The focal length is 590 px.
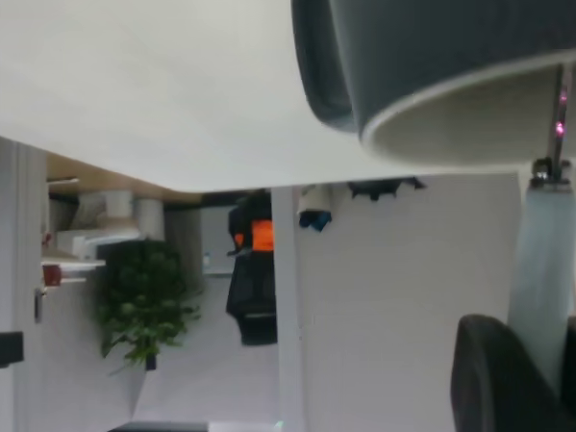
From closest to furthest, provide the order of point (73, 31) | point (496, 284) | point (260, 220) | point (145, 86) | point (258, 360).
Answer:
point (73, 31)
point (145, 86)
point (496, 284)
point (260, 220)
point (258, 360)

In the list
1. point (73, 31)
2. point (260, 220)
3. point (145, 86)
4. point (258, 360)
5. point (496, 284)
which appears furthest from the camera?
point (258, 360)

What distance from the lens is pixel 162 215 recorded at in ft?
14.049

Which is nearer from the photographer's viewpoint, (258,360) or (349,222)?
(349,222)

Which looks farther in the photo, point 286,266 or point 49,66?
point 286,266

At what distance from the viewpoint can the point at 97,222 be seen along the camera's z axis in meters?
4.020

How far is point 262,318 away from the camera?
3.143 metres

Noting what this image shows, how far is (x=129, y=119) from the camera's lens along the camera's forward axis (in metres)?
0.458

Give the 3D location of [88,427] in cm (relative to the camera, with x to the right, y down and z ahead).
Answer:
(-139.2, 148.6, 416.2)

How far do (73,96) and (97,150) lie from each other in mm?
127

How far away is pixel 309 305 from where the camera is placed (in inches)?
53.04

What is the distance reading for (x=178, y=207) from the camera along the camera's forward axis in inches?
175.70

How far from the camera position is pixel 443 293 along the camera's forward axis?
49.74 inches

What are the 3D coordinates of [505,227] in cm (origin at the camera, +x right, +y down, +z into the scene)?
(45.7, 2.4, 123.8)

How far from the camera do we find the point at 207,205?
14.288ft

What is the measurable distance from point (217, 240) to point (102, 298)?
936 millimetres

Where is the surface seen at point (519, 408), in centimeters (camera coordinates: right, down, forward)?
(3.6, 3.0, 9.0)

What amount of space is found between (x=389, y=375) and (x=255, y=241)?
59.94 inches

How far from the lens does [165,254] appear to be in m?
4.422

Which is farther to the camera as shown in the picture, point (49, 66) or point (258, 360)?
point (258, 360)

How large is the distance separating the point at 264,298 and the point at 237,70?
8.498 feet

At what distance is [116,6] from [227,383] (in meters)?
4.460

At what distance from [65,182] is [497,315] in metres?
3.060
